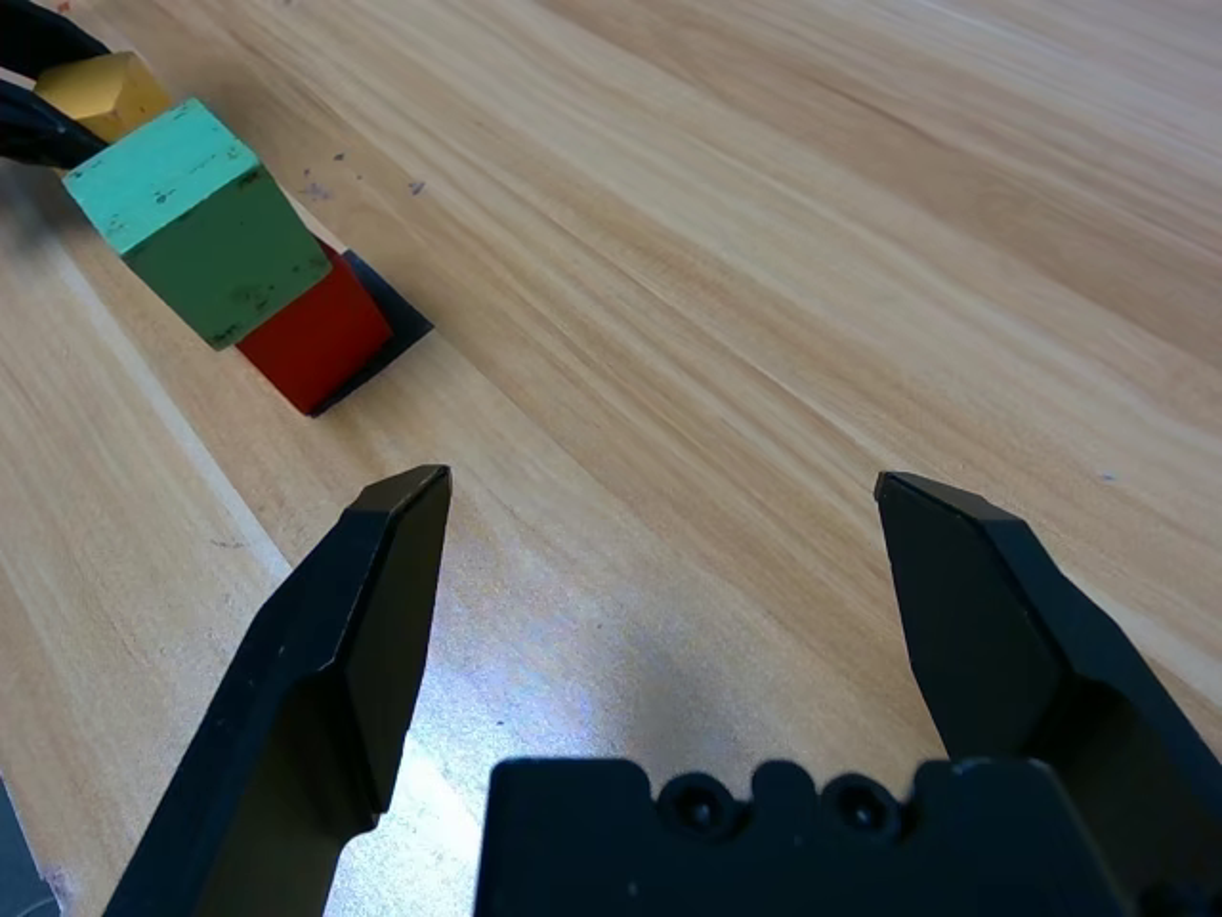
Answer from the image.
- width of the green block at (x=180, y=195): 0.039 meters
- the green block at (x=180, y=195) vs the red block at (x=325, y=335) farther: The red block
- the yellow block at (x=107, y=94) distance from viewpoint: 0.285 meters
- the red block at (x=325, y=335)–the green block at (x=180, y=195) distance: 0.060 meters
